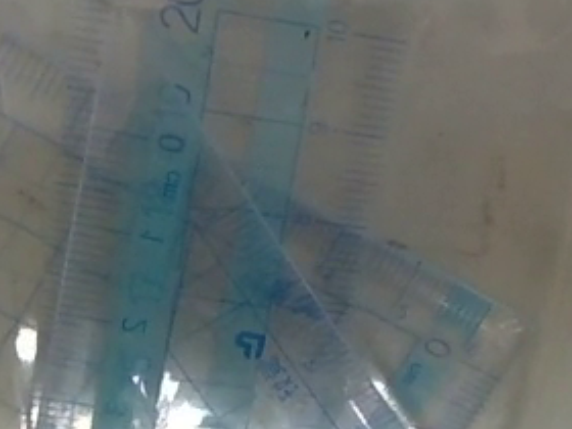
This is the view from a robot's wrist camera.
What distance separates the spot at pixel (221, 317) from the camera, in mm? 91 mm
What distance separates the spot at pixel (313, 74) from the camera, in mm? 82 mm
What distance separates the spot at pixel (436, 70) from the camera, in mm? 83 mm
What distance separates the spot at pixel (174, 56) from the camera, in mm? 81 mm
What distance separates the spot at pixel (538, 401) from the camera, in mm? 98 mm
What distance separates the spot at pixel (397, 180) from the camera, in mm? 87 mm
